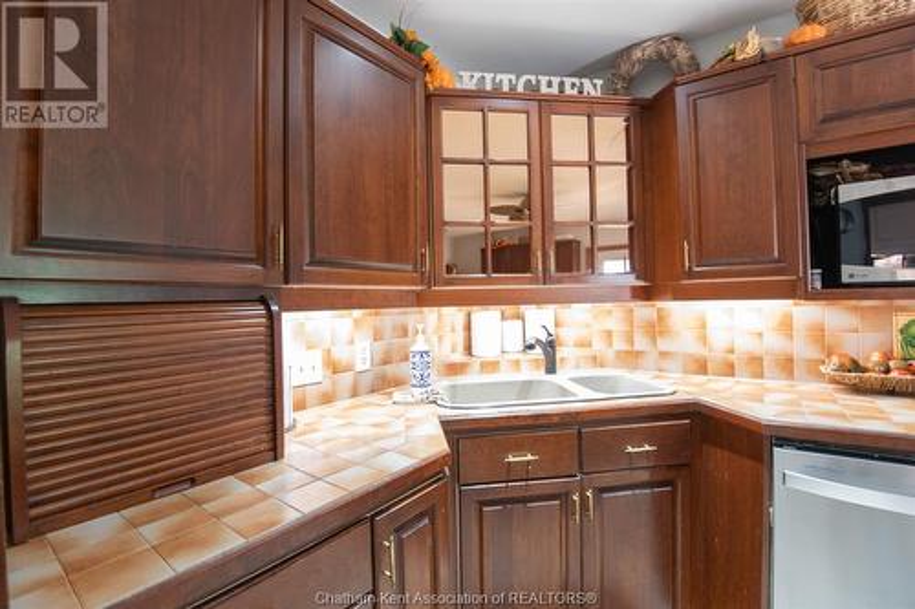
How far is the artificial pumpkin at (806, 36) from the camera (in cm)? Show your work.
Endpoints: (784, 40), (826, 28)
Real size ≈ 15.3 cm
Size in pixels = √((826 − 784)² + (40 − 28)²) = 44 px
Focal length ≈ 410 px
Distance = focal length × real size / size in pixels = 410 × 15.3 / 44 = 142.6 cm
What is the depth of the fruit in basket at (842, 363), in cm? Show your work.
Endpoints: (825, 364), (863, 368)
Real size ≈ 14.6 cm
Size in pixels = √((863 − 825)² + (368 − 364)²) = 38 px
Distance = focal length × real size / size in pixels = 410 × 14.6 / 38 = 157.5 cm
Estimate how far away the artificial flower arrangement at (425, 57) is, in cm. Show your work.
Endpoints: (394, 25), (446, 88)
Real size ≈ 30.5 cm
Size in pixels = √((446 − 394)² + (88 − 25)²) = 82 px
Distance = focal length × real size / size in pixels = 410 × 30.5 / 82 = 152.5 cm
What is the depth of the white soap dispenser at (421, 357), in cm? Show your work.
Endpoints: (419, 324), (421, 399)
Real size ≈ 29.8 cm
Size in pixels = √((421 − 419)² + (399 − 324)²) = 75 px
Distance = focal length × real size / size in pixels = 410 × 29.8 / 75 = 162.9 cm
